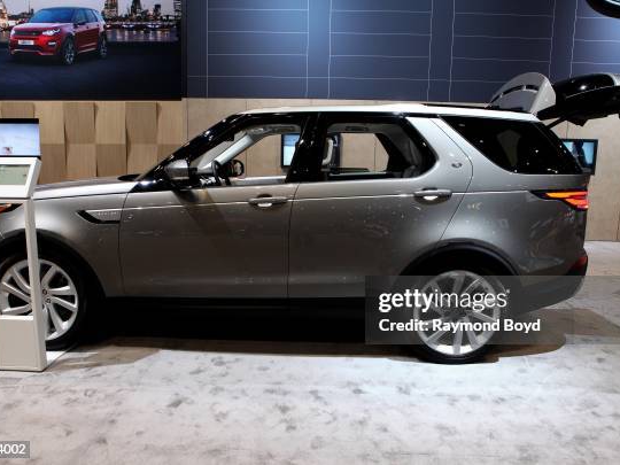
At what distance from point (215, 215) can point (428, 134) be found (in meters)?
1.40

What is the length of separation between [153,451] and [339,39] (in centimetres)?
656

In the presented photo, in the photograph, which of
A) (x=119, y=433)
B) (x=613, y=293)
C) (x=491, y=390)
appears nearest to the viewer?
(x=119, y=433)

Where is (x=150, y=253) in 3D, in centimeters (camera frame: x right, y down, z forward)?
(-98, 13, 308)

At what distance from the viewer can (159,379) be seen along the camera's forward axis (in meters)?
2.89

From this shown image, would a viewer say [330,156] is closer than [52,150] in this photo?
Yes

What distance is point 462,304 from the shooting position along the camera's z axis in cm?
309

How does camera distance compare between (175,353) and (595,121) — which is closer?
(175,353)

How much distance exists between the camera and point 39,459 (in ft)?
6.99

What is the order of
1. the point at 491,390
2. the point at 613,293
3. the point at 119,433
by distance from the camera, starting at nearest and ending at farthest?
1. the point at 119,433
2. the point at 491,390
3. the point at 613,293

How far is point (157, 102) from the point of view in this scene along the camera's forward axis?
781cm

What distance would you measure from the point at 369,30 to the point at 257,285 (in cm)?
557

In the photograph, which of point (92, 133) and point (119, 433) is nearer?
point (119, 433)

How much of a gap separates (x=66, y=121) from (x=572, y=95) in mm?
7118

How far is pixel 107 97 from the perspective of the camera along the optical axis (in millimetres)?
7929

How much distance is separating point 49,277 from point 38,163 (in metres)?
0.76

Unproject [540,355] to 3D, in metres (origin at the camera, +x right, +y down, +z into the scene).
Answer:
(1.56, 0.83, 3.41)

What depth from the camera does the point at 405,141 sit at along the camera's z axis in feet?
10.9

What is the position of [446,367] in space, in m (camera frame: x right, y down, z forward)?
(0.85, 0.85, 3.14)

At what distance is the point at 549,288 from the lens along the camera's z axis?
10.2ft

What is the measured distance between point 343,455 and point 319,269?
114 cm

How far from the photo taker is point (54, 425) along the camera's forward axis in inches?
94.0

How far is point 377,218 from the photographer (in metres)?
3.01
